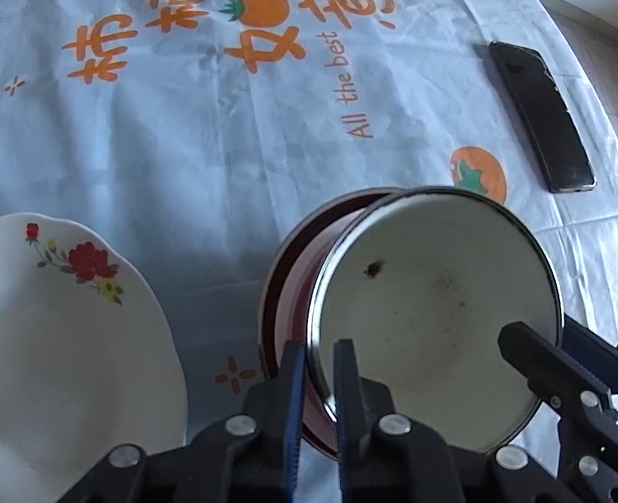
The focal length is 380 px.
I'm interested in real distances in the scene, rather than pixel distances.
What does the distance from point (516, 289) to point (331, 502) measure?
0.509ft

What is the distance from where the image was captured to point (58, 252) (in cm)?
15.7

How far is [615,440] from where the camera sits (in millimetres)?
76

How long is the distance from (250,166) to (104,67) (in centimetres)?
14.2

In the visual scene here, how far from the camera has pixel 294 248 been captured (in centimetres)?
15.4

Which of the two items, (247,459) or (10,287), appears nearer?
(247,459)

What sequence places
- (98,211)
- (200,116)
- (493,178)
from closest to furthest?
(98,211) < (200,116) < (493,178)

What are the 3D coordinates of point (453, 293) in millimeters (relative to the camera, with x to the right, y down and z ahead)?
(70, 20, 172)

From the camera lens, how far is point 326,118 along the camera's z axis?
0.800 ft

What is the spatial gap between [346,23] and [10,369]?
345 mm

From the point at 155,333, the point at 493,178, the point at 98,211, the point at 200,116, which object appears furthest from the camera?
the point at 493,178

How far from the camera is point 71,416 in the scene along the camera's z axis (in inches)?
6.29

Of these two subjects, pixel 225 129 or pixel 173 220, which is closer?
pixel 173 220

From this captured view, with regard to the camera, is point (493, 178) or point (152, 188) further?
point (493, 178)

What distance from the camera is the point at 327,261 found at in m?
0.132

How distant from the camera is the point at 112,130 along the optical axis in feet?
0.703

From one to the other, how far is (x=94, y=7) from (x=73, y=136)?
14.1 centimetres

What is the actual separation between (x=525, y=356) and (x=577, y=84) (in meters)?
0.380

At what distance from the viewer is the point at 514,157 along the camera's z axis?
0.884 feet

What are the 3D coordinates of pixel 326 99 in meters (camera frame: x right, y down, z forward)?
(0.012, -0.106, 0.248)

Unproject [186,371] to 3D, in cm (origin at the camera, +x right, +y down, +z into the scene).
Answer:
(-6.7, 6.5, 18.9)

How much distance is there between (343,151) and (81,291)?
6.98 inches

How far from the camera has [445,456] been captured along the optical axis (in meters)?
0.066
